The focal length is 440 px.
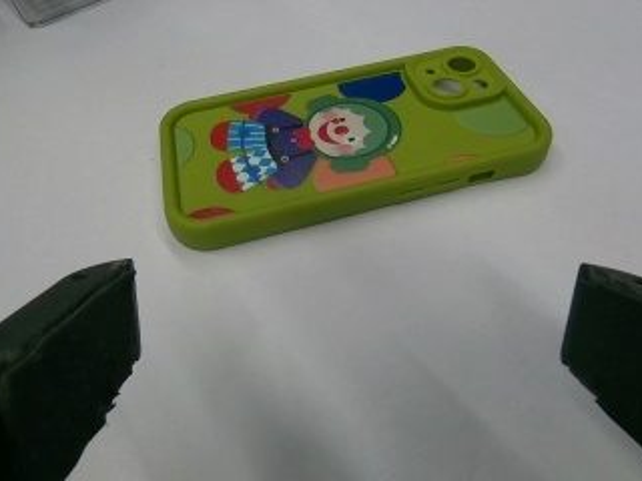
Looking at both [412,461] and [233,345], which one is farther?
[233,345]

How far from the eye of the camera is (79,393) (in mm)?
64

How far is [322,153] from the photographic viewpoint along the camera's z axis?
170 millimetres

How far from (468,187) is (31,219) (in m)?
0.176

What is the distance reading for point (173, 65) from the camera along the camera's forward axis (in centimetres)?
23.4

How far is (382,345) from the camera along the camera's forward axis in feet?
0.442

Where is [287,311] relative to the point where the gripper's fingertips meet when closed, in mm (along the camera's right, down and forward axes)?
(-16, 17, 31)

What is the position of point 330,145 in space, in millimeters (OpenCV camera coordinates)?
(3, -38, 173)

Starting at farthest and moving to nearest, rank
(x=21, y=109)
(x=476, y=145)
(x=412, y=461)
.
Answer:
(x=21, y=109), (x=476, y=145), (x=412, y=461)

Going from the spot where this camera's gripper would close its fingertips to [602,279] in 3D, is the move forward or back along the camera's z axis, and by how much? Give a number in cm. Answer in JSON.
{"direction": "back", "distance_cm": 3.1}

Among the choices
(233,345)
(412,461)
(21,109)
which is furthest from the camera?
(21,109)

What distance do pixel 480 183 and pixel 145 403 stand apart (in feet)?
0.461

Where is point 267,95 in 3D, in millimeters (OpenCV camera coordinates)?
(-24, -65, 194)

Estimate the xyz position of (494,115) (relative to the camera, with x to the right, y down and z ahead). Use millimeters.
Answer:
(70, -51, 179)

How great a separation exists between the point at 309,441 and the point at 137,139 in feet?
0.505

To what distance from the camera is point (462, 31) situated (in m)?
0.238

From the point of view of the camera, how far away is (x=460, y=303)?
142 mm

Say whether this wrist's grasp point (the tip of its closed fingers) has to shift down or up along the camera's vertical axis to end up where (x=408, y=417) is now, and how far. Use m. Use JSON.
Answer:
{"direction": "down", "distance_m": 0.043}

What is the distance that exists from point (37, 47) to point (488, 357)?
0.296 metres

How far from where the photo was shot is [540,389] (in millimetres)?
125

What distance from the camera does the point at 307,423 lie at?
0.402 feet

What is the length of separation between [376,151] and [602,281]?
10.3 centimetres

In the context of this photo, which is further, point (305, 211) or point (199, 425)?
point (305, 211)

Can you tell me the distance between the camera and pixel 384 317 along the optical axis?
140mm

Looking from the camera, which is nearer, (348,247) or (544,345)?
(544,345)

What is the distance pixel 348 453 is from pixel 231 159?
11.3 cm

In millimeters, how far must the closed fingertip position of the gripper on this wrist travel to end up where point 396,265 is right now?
44
